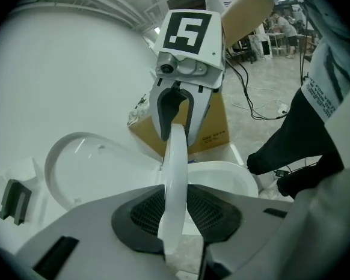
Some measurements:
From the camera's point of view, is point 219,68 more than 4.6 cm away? yes
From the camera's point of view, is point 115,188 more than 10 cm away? yes
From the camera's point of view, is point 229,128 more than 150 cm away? no
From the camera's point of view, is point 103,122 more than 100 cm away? no
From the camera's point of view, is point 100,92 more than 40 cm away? yes
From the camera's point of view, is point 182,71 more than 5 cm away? yes
